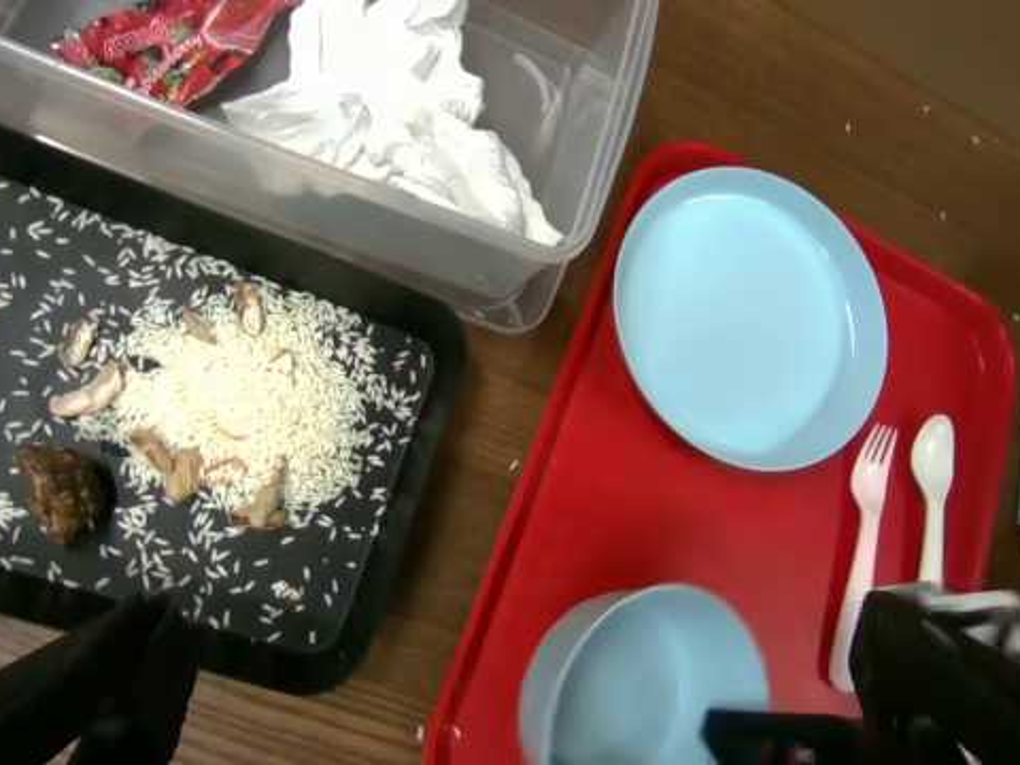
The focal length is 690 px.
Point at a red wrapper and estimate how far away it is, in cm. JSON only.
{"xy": [162, 45], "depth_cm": 35.0}
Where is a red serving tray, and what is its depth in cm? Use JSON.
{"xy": [634, 513], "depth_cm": 38.4}
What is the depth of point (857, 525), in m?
0.422
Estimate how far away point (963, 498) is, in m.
0.443
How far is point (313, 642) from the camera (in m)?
0.326
